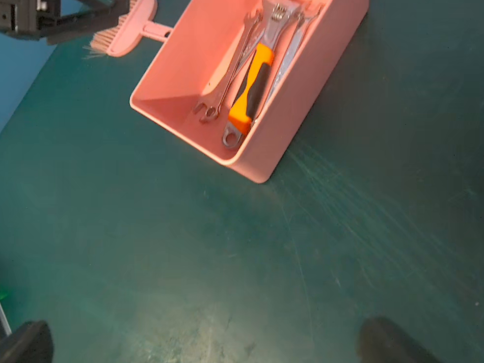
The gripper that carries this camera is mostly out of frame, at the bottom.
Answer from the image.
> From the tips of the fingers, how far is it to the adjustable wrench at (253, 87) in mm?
302
